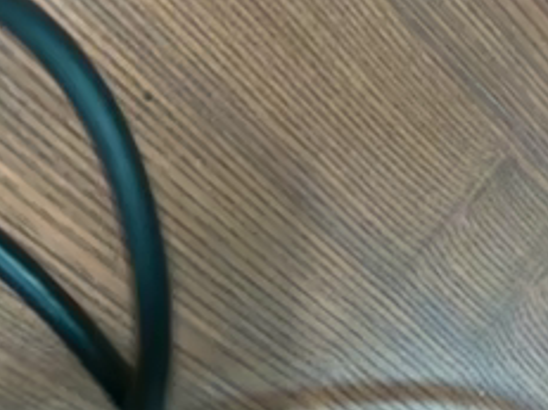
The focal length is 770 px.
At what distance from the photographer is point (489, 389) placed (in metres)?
0.23

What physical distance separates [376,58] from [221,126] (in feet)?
0.14

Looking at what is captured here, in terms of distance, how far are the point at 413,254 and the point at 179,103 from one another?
77 mm

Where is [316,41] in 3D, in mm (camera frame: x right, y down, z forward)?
(10, -38, 185)

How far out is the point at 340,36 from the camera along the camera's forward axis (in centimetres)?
18.7

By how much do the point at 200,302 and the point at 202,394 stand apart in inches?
0.97

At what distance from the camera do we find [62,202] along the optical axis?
167 millimetres

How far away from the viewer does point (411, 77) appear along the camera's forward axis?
0.20 meters

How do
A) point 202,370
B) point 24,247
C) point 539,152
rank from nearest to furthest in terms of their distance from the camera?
point 24,247, point 202,370, point 539,152

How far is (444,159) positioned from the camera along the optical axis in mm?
207

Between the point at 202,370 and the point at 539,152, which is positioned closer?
the point at 202,370

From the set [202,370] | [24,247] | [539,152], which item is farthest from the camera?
[539,152]

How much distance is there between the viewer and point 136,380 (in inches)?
7.17

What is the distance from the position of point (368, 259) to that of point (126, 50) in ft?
0.27

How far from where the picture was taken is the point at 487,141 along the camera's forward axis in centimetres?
21.1

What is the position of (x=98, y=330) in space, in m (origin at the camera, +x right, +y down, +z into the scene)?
(-0.041, 0.029, 0.176)

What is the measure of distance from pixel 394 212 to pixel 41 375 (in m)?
0.10

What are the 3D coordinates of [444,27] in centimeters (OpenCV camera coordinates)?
(4.2, -4.4, 19.9)

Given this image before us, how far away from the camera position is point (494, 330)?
0.741ft

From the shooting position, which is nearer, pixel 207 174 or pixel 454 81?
pixel 207 174

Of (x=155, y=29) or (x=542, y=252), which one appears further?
(x=542, y=252)

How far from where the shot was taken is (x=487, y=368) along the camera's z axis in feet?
0.75
